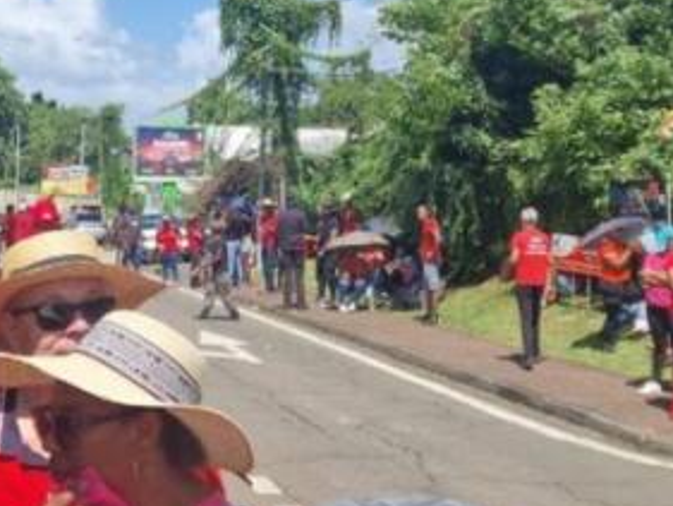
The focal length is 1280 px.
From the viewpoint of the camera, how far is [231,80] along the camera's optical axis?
3910 centimetres

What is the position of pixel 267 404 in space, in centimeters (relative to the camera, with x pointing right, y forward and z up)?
(-68, 1267, -147)

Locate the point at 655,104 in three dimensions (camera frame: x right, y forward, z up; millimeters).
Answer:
(5004, 19968, 2335)

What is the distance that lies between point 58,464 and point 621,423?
9657 mm

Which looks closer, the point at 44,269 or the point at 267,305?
the point at 44,269

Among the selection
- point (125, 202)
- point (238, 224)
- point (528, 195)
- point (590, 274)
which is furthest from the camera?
point (125, 202)

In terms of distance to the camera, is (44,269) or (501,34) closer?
(44,269)

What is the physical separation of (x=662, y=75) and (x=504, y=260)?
5057 mm

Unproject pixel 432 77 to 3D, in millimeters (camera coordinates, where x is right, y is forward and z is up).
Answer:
(1768, 23396, 3226)

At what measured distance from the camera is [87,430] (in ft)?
7.92

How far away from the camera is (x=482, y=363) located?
52.1 feet

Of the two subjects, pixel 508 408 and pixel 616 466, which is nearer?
pixel 616 466

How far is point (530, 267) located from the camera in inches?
580

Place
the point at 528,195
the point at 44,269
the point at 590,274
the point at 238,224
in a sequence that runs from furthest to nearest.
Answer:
the point at 238,224 > the point at 528,195 > the point at 590,274 > the point at 44,269

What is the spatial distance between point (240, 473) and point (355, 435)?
28.3 feet

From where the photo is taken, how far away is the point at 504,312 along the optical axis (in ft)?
68.3

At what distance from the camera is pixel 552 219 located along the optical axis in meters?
22.0

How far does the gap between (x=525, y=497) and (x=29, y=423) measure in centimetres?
635

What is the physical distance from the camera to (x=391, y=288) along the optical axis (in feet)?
79.7

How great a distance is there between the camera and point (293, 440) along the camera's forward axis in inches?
424

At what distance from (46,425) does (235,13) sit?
3656 cm

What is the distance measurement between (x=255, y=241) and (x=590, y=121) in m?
15.3

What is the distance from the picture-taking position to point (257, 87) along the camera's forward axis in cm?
3894
